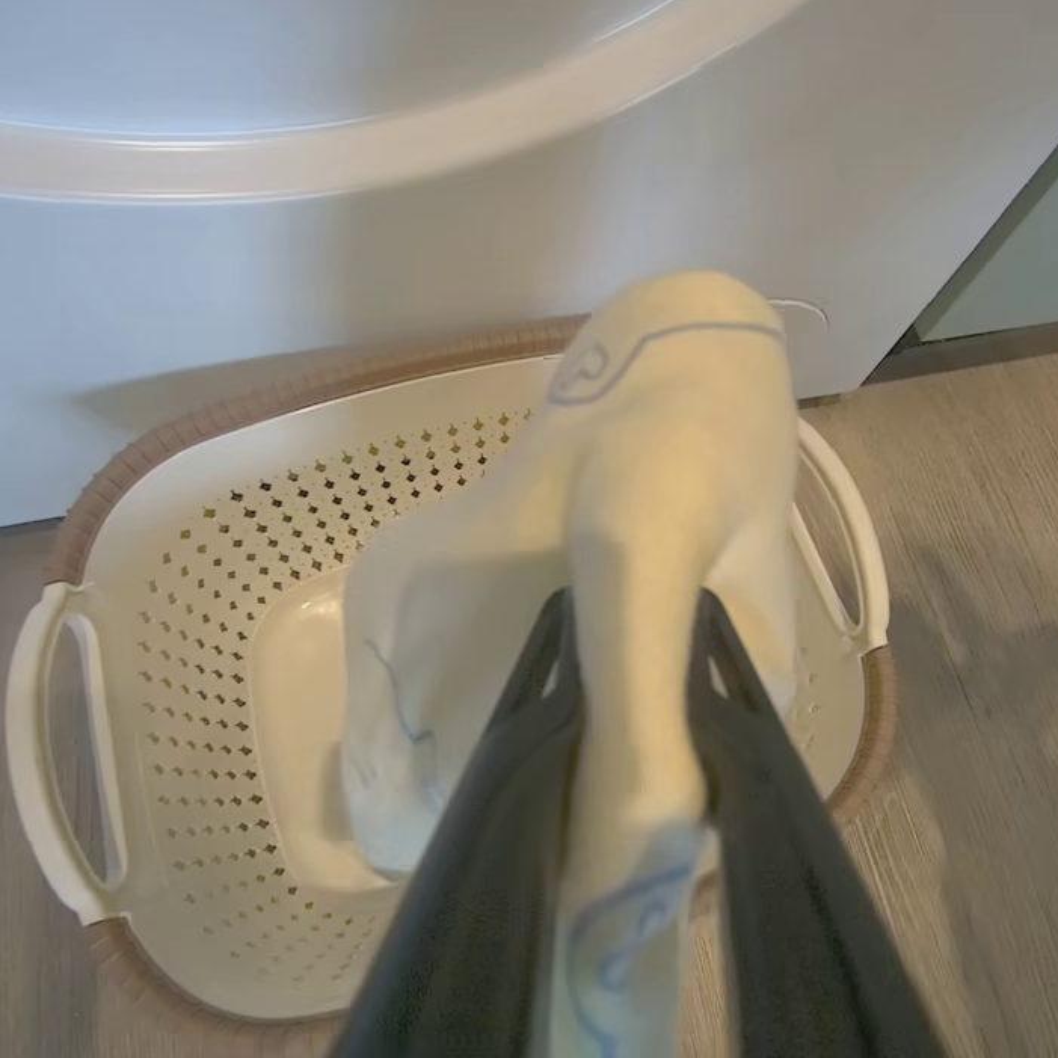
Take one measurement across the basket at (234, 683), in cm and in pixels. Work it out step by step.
Real span ~ 22.6 cm
Edge pixels: (137, 998), (333, 368)
Apparent span = sqrt((333 - 137)**2 + (998 - 368)**2) = 660 px
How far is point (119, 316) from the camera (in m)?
0.262
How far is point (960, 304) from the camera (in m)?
0.406
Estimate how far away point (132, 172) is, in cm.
22.0
